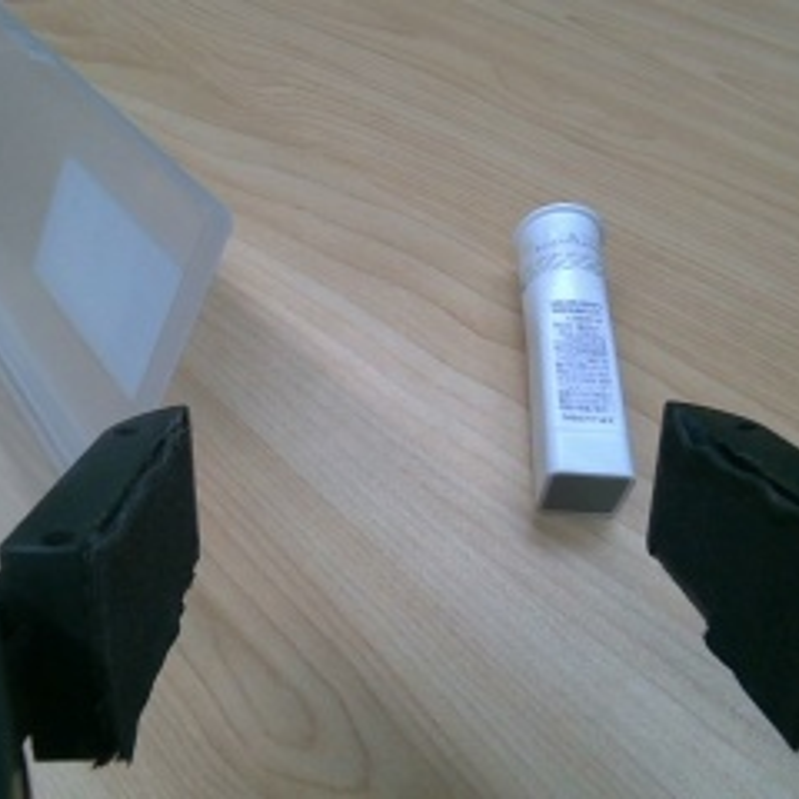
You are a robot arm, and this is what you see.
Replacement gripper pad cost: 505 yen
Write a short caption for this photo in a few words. Gripper above a wooden table
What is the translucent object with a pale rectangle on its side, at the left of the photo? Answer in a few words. A plastic container
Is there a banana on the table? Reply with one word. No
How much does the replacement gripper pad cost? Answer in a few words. 505 yen
0.04 metres wide hole, the white tube near x=570, y=354 pass or not
True or false? True
